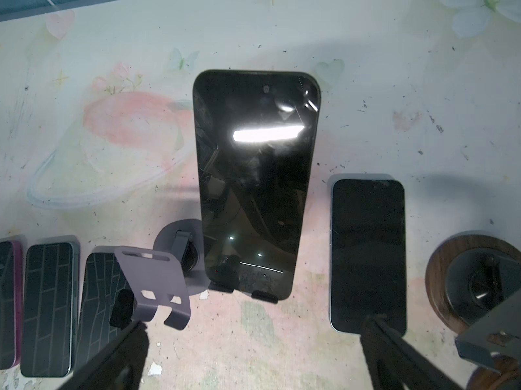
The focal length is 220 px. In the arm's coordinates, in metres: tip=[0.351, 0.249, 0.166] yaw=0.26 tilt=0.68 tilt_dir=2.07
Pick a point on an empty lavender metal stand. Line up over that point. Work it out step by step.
Empty lavender metal stand: pixel (150, 287)
Where the gripper would land: (268, 293)
Offset right in the image ~ -0.114 m
Offset up in the image ~ -0.001 m
Image right, in the arm's axes = (cos(yaw), sin(yaw)) = (cos(0.26), sin(0.26)) = (0.966, 0.257)
Image up, in the arm's axes = (-sin(yaw), cos(yaw)) = (-0.257, 0.966)
Move = offset right * image right + offset up * image up = -0.114 * (0.966, 0.257) + (-0.001) * (-0.257, 0.966) = (-0.110, -0.030) m
Target = tip + move = (0.351, 0.249) + (-0.110, -0.030) = (0.241, 0.219) m
Length of the move = sqrt((-0.110)**2 + (-0.030)**2) = 0.114 m
Already lined up (within 0.02 m)? 0.114 >= 0.02, so no
